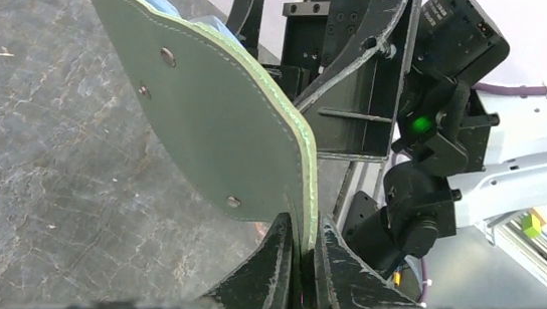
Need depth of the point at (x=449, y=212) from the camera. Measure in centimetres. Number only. 41.8
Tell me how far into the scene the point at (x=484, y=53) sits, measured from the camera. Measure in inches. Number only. 12.1
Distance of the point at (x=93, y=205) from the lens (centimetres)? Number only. 38.2
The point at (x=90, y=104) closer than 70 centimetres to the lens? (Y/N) Y
